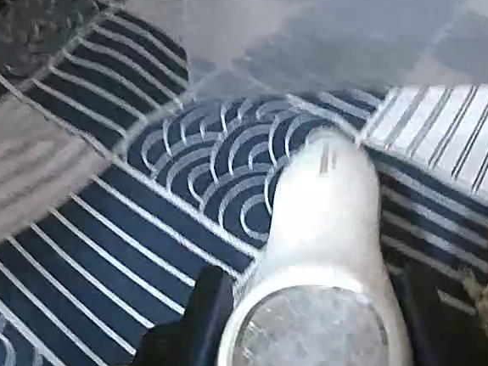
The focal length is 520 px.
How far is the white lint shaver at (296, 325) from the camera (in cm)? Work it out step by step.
Real size ≈ 3.4 cm
Opposite edges: (227, 322), (406, 332)
Size in the image = √((406 − 227)² + (332 − 322)²) = 179 px
Depth = focal length × real size ÷ size in the image = 520 × 3.4 ÷ 179 = 9.9 cm
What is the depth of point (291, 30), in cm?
20.2
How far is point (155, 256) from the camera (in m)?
0.17
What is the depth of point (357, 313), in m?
0.10
